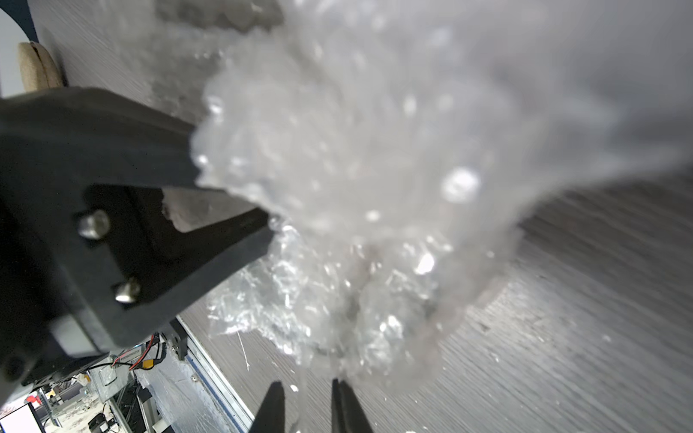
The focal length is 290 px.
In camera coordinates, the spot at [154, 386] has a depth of 607 millimetres.
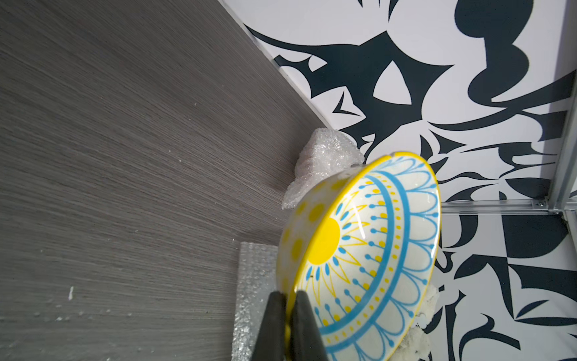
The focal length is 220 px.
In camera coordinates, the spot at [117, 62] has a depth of 220 millimetres.
